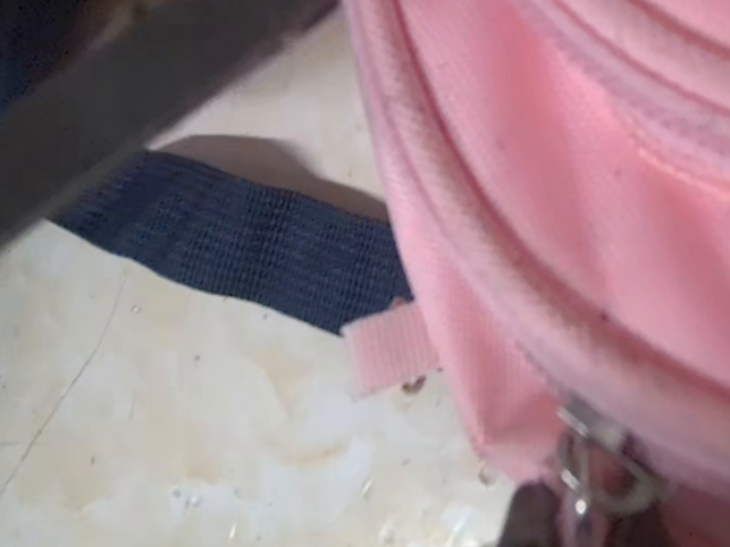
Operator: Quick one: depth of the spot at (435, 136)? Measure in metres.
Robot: 0.089
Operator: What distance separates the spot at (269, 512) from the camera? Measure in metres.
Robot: 0.190
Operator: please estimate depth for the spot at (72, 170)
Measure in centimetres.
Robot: 9.6
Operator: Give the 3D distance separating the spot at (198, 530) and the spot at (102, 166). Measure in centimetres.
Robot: 12.3
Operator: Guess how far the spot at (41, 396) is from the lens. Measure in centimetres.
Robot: 23.0
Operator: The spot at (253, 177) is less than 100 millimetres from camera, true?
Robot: No.
